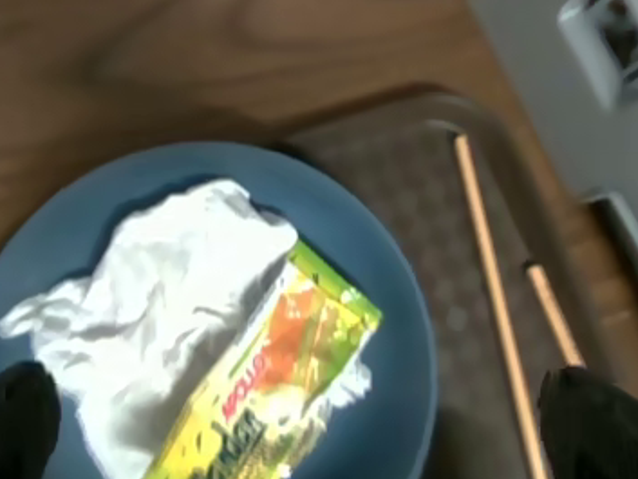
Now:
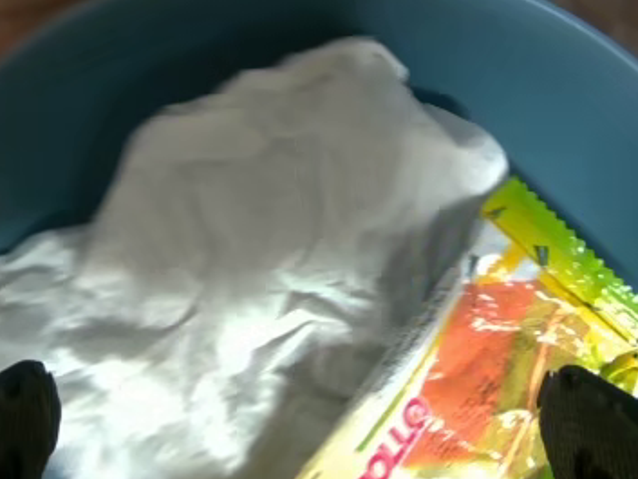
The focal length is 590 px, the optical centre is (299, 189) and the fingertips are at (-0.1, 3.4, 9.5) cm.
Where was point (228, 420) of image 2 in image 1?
[163, 372]
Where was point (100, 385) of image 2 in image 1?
[94, 360]
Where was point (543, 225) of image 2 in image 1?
[314, 263]
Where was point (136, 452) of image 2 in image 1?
[113, 399]
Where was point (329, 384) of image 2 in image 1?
[215, 351]
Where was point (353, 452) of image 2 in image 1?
[227, 381]
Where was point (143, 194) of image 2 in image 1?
[120, 256]
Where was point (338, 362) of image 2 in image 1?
[219, 341]
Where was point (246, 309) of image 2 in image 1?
[171, 313]
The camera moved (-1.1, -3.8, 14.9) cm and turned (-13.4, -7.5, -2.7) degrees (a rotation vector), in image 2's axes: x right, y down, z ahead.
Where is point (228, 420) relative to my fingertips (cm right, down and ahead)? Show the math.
Match in image 1: (163, 372)
Lens distortion: small
Without the rotation = (163, 372) rotated by (13.4, 7.5, 2.7) degrees = (242, 222)
Shift in y = 222 - 420 = -198 px
Pixels from centre = 222 - 189 = 33 px
Depth = (focal length * move down - pixels from centre * move ahead) / shift = (590 * (-3.8) - 33 * 14.9) / (-198) = (-2242 - 491.7) / (-198) = -2733.7 / (-198) = 13.8 cm
Right of the camera = (x - centre x) * depth / focal length = (228 - 299) * 13.8 / 590 = -1.7 cm
Down from the camera = (y - centre y) * depth / focal length = (420 - 189) * 13.8 / 590 = 5.4 cm
From the fingertips = (right, down, depth) - fingertips = (-1.7, 5.4, 13.8) - (-0.1, 3.4, 9.5) = (-1.6, 2.0, 4.3) cm
If I closed now, would that point be between the fingertips? no
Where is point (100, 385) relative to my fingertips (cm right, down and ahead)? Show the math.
Match in image 1: (94, 360)
Lens distortion: small
Without the rotation = (94, 360) rotated by (13.4, 7.5, 2.7) degrees = (179, 207)
Shift in y = 207 - 385 = -178 px
Pixels from centre = 207 - 189 = 18 px
Depth = (focal length * move down - pixels from centre * move ahead) / shift = (590 * (-3.8) - 18 * 14.9) / (-178) = (-2242 - 268.2) / (-178) = -2510.2 / (-178) = 14.1 cm
Right of the camera = (x - centre x) * depth / focal length = (100 - 299) * 14.1 / 590 = -4.8 cm
Down from the camera = (y - centre y) * depth / focal length = (385 - 189) * 14.1 / 590 = 4.7 cm
From the fingertips = (right, down, depth) - fingertips = (-4.8, 4.7, 14.1) - (-0.1, 3.4, 9.5) = (-4.7, 1.3, 4.6) cm
If I closed now, would that point be between the fingertips? no
